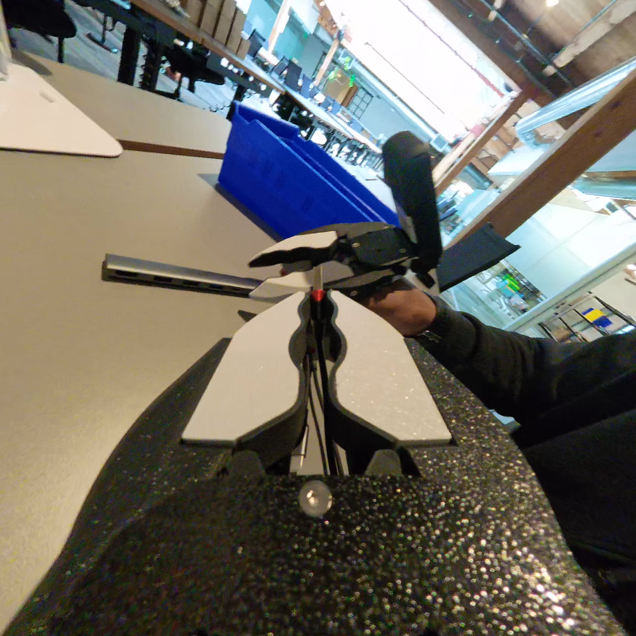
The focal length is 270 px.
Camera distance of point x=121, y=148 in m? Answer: 0.296
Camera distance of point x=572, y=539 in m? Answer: 0.230
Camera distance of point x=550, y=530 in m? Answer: 0.049
